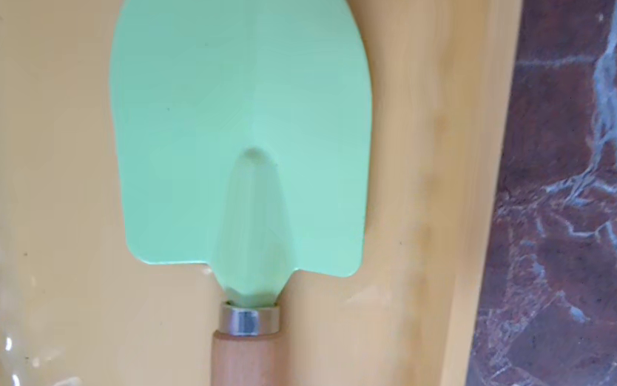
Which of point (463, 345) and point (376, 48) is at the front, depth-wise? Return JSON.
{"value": "point (463, 345)"}

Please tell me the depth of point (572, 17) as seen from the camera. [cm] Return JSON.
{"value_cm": 14}

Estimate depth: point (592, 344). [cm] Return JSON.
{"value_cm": 16}

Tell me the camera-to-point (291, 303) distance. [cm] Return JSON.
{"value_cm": 18}

